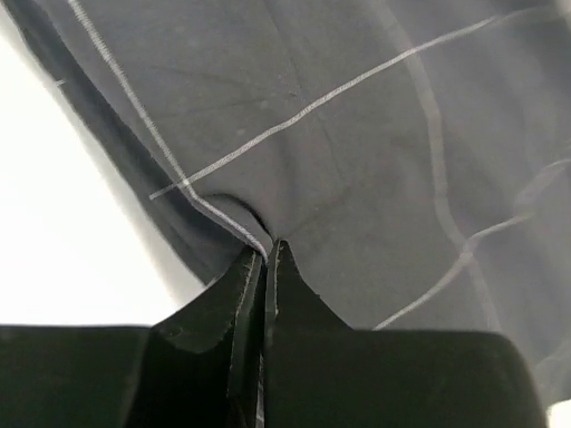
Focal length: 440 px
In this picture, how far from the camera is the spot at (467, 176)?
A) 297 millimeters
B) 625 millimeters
A
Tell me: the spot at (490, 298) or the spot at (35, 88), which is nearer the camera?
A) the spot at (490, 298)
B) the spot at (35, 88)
B
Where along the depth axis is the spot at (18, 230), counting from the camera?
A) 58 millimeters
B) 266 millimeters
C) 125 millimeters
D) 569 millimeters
B
